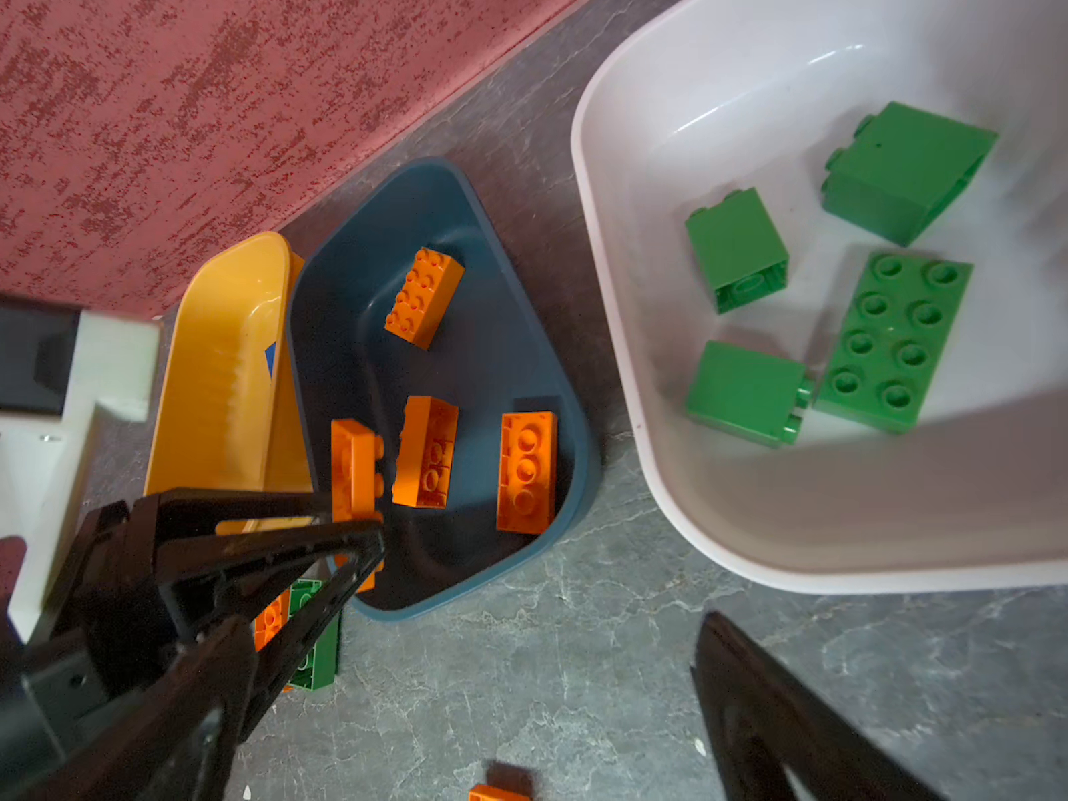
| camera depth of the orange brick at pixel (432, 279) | 318 millimetres. |
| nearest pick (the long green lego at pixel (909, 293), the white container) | The long green lego. |
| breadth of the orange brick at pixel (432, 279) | 35 millimetres. |
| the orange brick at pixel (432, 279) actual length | 62 millimetres. |
